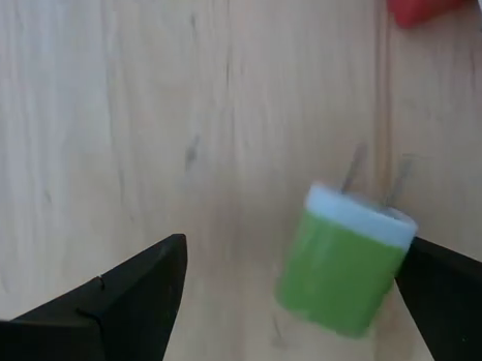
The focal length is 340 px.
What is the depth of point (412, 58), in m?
0.11
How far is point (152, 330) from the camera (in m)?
0.08
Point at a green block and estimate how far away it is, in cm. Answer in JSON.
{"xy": [344, 267], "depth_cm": 8.7}
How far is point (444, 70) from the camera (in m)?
0.11
